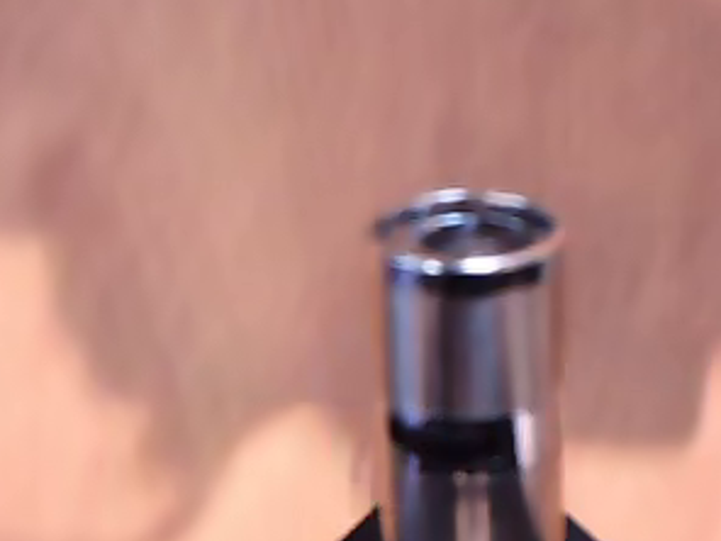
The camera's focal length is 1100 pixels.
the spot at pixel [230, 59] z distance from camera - 6 inches.
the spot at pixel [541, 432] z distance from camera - 3 inches.
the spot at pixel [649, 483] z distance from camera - 7 inches.
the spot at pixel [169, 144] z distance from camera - 6 inches.
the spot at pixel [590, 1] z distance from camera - 5 inches.
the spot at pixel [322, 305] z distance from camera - 7 inches.
